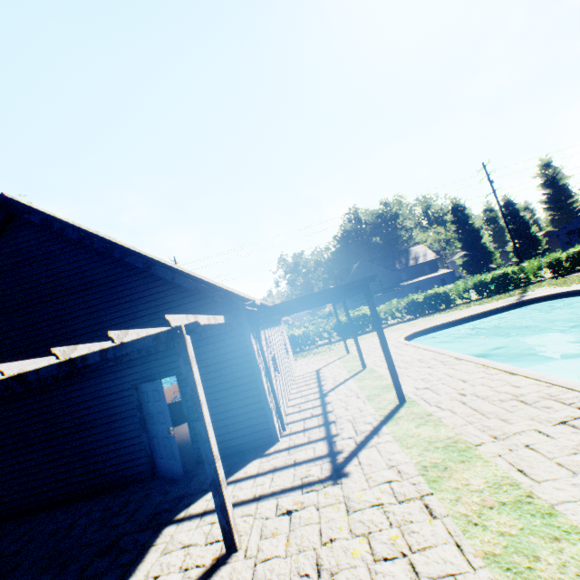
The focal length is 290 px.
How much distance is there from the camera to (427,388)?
7.55 m

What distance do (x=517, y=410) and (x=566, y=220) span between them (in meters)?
98.3

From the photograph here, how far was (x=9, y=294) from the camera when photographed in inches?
303

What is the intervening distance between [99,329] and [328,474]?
6.46 metres

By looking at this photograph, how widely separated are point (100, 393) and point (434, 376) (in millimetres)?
8979

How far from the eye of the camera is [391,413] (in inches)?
262

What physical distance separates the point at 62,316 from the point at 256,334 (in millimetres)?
5077

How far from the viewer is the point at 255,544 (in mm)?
3791

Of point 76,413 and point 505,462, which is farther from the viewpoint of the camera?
point 76,413

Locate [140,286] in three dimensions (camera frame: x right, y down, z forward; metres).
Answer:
(-3.85, -0.08, 7.49)

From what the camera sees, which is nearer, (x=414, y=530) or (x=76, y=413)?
(x=414, y=530)

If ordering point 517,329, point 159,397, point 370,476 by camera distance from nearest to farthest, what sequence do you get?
1. point 370,476
2. point 159,397
3. point 517,329

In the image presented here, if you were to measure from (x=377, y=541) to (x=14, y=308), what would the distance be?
9642 millimetres

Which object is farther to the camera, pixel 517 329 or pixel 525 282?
pixel 525 282

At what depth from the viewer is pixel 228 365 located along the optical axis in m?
7.17

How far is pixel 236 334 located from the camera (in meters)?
7.23

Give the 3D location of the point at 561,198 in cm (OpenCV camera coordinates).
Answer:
(6961, -2336, 7438)

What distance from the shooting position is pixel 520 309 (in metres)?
17.3

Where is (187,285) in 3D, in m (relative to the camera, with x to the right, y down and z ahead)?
(-2.48, -0.10, 7.00)

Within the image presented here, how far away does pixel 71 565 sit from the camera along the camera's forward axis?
448 centimetres

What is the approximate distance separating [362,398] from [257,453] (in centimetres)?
331

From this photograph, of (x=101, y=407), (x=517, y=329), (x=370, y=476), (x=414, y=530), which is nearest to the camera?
(x=414, y=530)

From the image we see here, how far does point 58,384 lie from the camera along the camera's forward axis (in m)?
7.38
